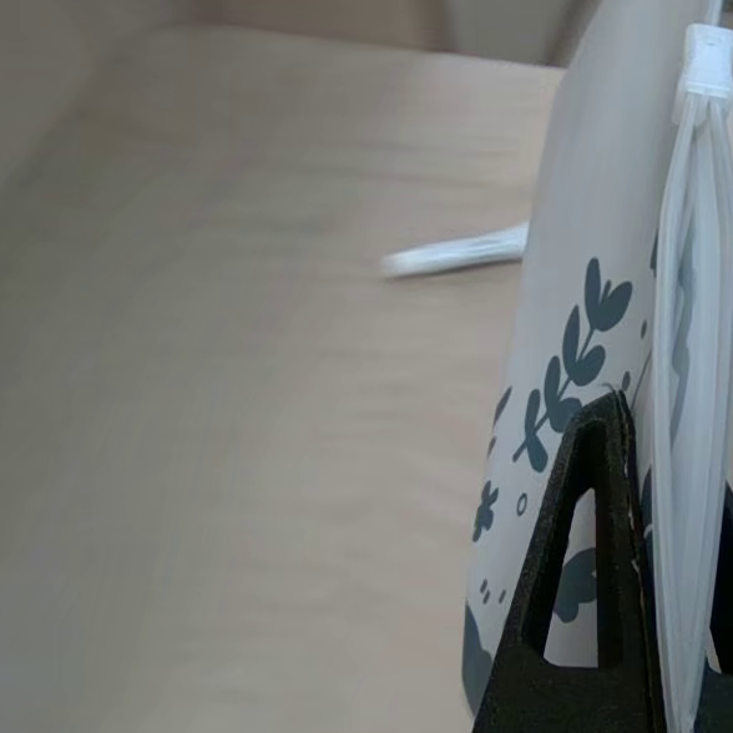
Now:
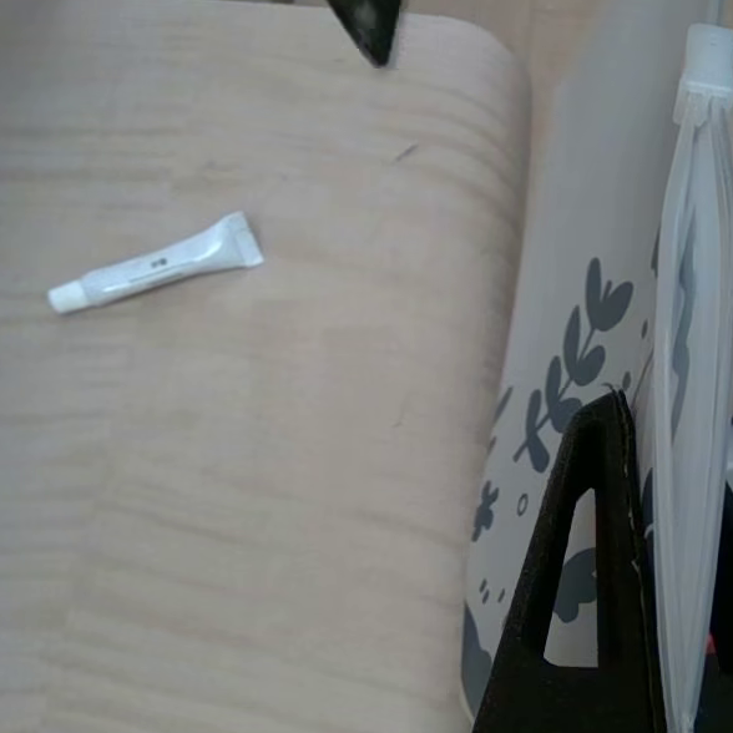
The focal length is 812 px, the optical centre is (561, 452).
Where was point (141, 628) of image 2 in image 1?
[422, 540]
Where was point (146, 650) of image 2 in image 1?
[424, 559]
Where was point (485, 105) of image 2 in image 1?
out of view
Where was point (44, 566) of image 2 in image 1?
[346, 474]
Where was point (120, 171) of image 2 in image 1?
[454, 180]
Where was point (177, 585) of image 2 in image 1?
[459, 508]
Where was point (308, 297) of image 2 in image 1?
hidden
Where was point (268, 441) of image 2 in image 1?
hidden
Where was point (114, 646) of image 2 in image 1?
[396, 551]
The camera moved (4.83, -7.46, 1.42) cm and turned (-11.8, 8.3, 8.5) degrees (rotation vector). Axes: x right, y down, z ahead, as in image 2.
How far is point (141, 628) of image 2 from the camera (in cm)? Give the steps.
In image 1: (422, 540)
Lens distortion: small
With the camera's turn undone = (422, 540) rotated by (11.8, -8.3, -8.5) degrees = (300, 402)
Shift in y = 402 - 628 = -226 px
Pixels from centre = 402 - 452 = -50 px
Depth = (focal length * move down - pixels from centre * move ahead) / shift = (812 * (-7.46) - (-50) * 1.42) / (-226) = (-6057.52 - (-71)) / (-226) = -5986.52 / (-226) = 26.5 cm
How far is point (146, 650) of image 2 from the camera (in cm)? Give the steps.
In image 1: (424, 559)
Lens distortion: small
With the camera's turn undone = (424, 559) rotated by (11.8, -8.3, -8.5) degrees = (306, 421)
Shift in y = 421 - 650 = -229 px
Pixels from centre = 421 - 452 = -31 px
Depth = (focal length * move down - pixels from centre * move ahead) / shift = (812 * (-7.46) - (-31) * 1.42) / (-229) = (-6057.52 - (-44.02)) / (-229) = -6013.5 / (-229) = 26.3 cm
